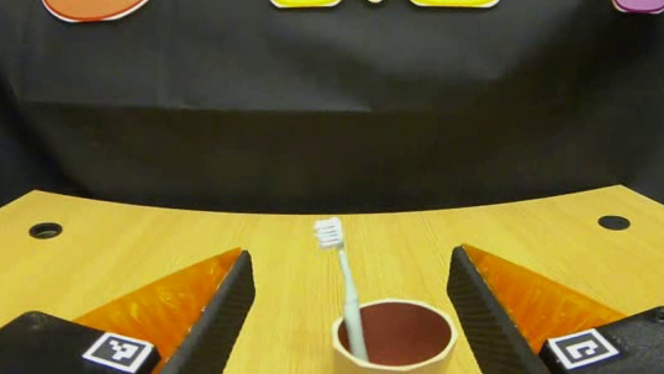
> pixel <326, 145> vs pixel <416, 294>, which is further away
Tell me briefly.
pixel <326, 145>
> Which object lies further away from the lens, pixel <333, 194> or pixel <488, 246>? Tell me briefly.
Pixel <333, 194> is the farther one.
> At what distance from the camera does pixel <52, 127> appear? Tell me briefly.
Around 20.9 inches.
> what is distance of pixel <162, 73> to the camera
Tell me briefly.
The camera is 20.1 inches from pixel <162, 73>.
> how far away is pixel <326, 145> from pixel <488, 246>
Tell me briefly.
Straight line: 10.7 inches.
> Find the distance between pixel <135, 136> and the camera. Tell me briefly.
The depth is 21.4 inches.
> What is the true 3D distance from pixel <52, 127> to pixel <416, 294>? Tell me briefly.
Somewhere around 23.8 inches.
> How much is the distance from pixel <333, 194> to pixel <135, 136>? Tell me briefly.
12.5 inches or so.
